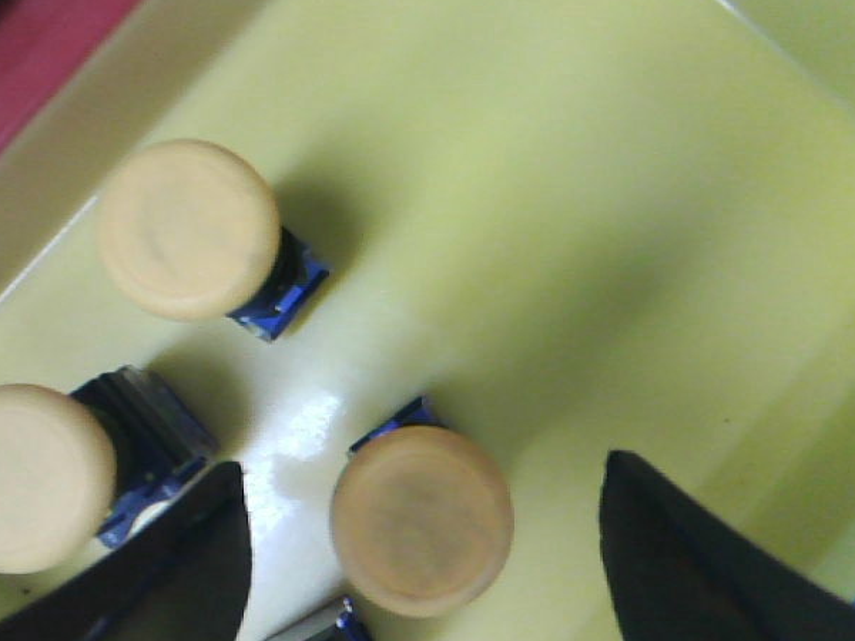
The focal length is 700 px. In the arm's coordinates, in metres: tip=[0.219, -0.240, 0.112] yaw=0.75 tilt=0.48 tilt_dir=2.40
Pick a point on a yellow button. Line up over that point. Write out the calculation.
Yellow button: pixel (421, 506)
Where the gripper would land: (444, 494)
Offset right in the image ≈ -0.005 m
Offset up in the image ≈ -0.002 m
Image right, in the arm's axes = (cos(yaw), sin(yaw)) = (cos(0.75), sin(0.75)) = (0.732, 0.682)
Image up, in the arm's axes = (-sin(yaw), cos(yaw)) = (-0.682, 0.732)
Move = offset right · image right + offset up · image up = -0.005 · (0.732, 0.682) + (-0.002) · (-0.682, 0.732) = (-0.002, -0.005) m
Goal = tip + move = (0.219, -0.240) + (-0.002, -0.005) = (0.217, -0.245) m
Length of the move = √((-0.002)² + (-0.005)²) = 0.005 m
Lined up before the move (within 0.02 m)? 0.005 < 0.02, so yes
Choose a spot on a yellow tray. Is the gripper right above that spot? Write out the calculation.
Yellow tray: pixel (592, 215)
Where the gripper would land: (444, 494)
Offset right in the image ≈ 0.046 m
Offset up in the image ≈ 0.076 m
Image right, in the arm's axes = (cos(yaw), sin(yaw)) = (cos(0.75), sin(0.75)) = (0.732, 0.682)
Image up, in the arm's axes = (-sin(yaw), cos(yaw)) = (-0.682, 0.732)
Move = offset right · image right + offset up · image up = 0.046 · (0.732, 0.682) + 0.076 · (-0.682, 0.732) = (-0.018, 0.087) m
Goal = tip + move = (0.219, -0.240) + (-0.018, 0.087) = (0.201, -0.153) m
Length of the move = √((-0.018)² + 0.087²) = 0.089 m
Lined up (within 0.02 m)? 0.089 ≥ 0.02, so no
